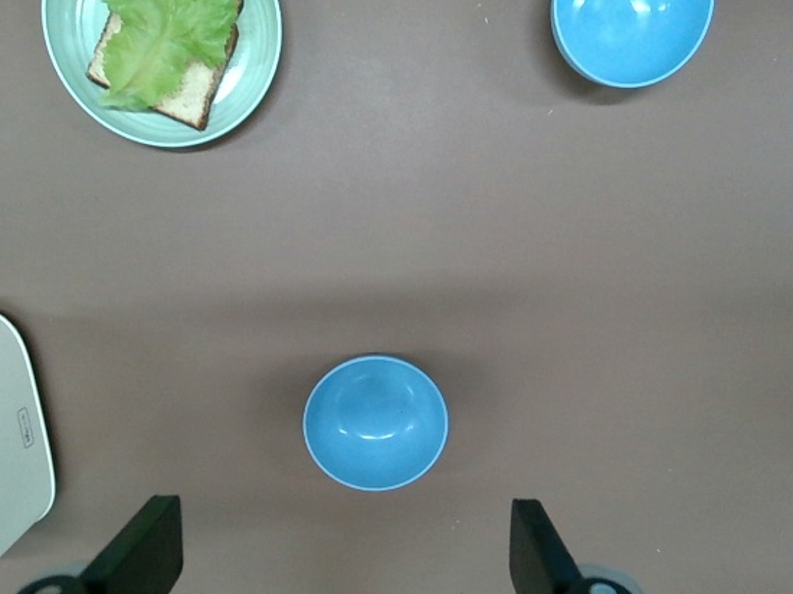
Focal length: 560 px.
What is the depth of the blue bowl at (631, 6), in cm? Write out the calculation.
True span ≈ 12.9 cm
Opposite edges: (551, 17), (711, 17)
Span in pixels = 711 - 551 = 160 px
Depth = focal length · true span / span in pixels = 560 · 12.9 / 160 = 45.1 cm
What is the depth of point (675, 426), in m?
0.585
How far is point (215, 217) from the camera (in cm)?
52.6
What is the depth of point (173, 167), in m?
0.515
